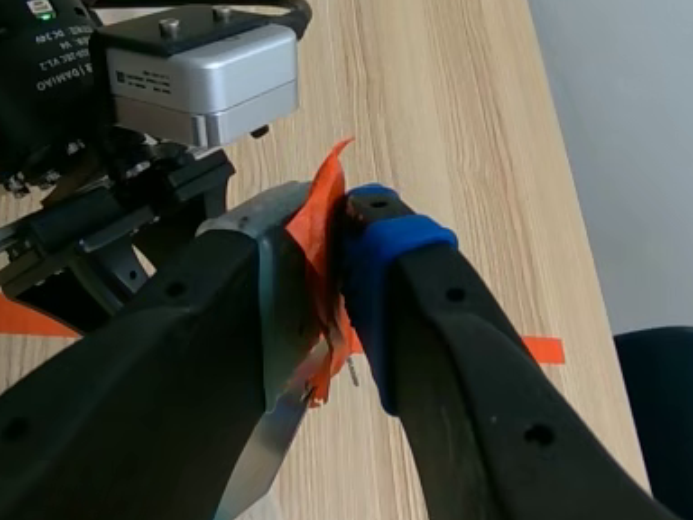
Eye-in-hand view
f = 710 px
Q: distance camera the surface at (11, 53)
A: 22.7 centimetres
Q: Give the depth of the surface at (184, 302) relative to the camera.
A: 9.0 centimetres
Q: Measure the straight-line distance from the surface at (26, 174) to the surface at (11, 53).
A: 3.9 centimetres
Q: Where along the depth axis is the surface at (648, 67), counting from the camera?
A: 91.8 centimetres
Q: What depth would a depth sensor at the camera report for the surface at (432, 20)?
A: 61.4 centimetres
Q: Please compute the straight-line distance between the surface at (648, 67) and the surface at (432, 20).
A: 45.6 centimetres
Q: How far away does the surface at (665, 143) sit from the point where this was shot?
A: 98.7 centimetres
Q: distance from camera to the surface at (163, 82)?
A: 19.1 centimetres
